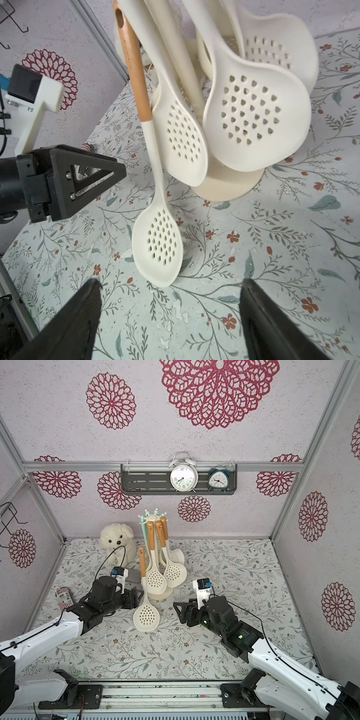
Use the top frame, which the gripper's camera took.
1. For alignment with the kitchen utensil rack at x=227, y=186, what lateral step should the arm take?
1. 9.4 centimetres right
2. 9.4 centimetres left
1. 9.4 centimetres right
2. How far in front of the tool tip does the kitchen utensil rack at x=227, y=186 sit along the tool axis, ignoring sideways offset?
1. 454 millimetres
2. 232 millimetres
2. 232 millimetres
